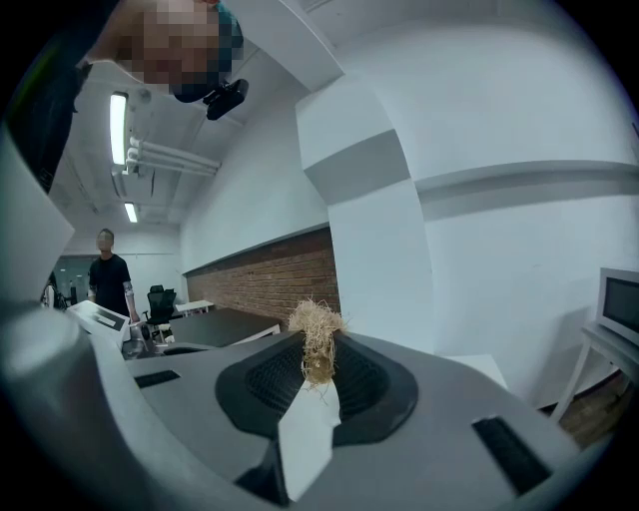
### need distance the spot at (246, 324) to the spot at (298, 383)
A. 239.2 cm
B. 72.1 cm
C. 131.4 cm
C

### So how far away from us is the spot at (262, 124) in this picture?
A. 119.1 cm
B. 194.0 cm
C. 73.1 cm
A

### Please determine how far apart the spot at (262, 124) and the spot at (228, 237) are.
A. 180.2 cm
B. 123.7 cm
B

